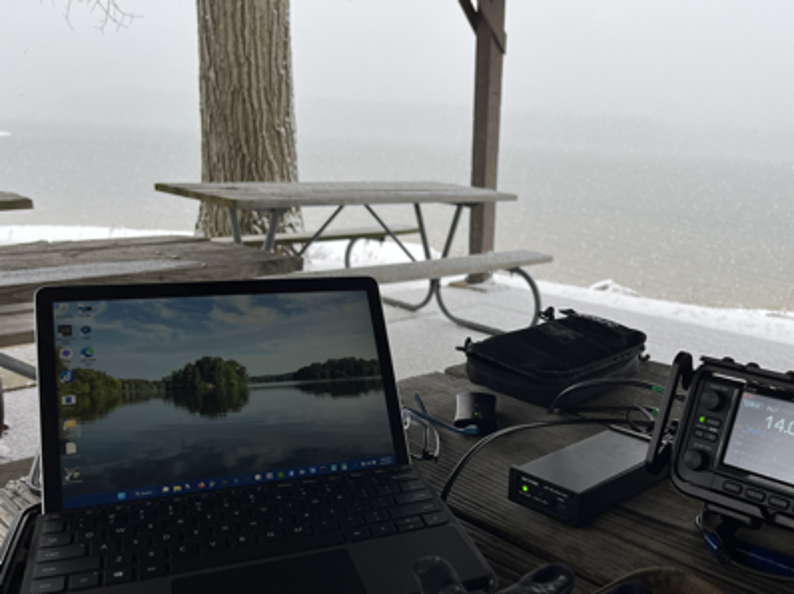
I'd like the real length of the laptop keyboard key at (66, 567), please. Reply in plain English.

The true length of the laptop keyboard key at (66, 567), not its pixel size, is 3.4 centimeters.

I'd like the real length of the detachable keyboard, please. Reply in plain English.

The true length of the detachable keyboard, not its pixel size, is 23.1 centimeters.

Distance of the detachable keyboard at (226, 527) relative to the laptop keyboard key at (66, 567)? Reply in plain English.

The straight-line distance between the laptop keyboard key at (66, 567) and the detachable keyboard at (226, 527) is 8.6 centimeters.

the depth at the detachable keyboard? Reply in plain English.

The depth at the detachable keyboard is 55.7 centimeters.

